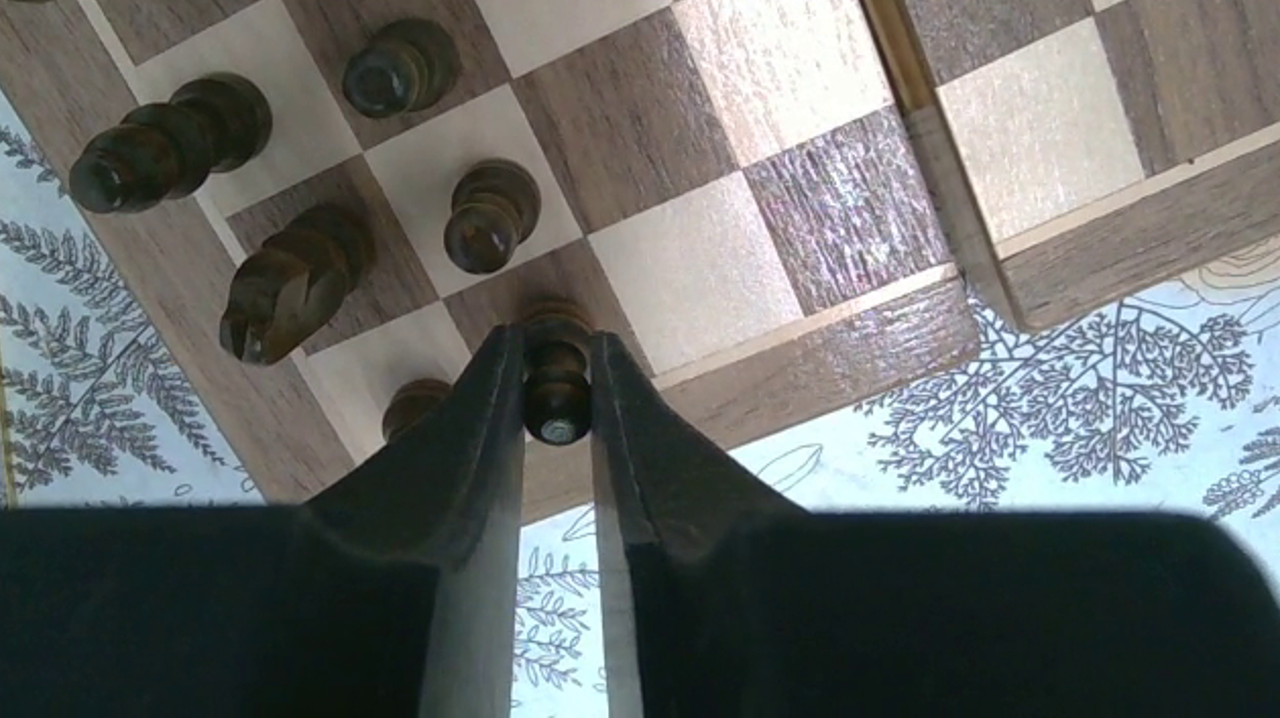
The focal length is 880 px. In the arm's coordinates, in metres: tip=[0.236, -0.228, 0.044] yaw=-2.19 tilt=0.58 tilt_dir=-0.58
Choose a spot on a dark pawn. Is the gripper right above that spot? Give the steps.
Dark pawn: pixel (558, 389)
Spot straight below the gripper: (563, 348)
Gap right in the image ~ 0.000 m
Gap up in the image ~ 0.002 m
Image right, in the arm's axes = (cos(yaw), sin(yaw)) = (cos(-2.19), sin(-2.19)) = (-0.580, -0.814)
Image up, in the arm's axes = (-sin(yaw), cos(yaw)) = (0.814, -0.580)
Move = gap right * image right + gap up * image up = 0.000 * (-0.580, -0.814) + 0.002 * (0.814, -0.580) = (0.002, -0.001) m
Target = tip + move = (0.236, -0.228) + (0.002, -0.001) = (0.238, -0.229) m
Length of the move = sqrt(0.002**2 + (-0.001)**2) = 0.002 m
Lined up (within 0.02 m)? 0.002 < 0.02, so yes
